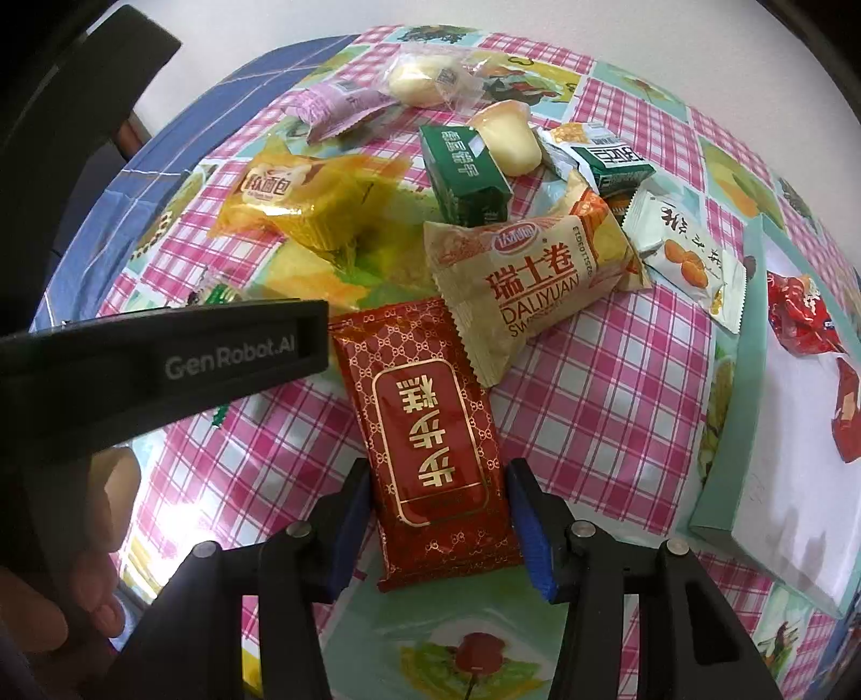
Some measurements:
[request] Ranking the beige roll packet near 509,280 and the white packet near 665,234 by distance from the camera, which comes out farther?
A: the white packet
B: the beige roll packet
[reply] A
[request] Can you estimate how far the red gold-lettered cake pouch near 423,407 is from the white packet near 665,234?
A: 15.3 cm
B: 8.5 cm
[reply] A
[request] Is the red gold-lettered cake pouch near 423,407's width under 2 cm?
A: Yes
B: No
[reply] B
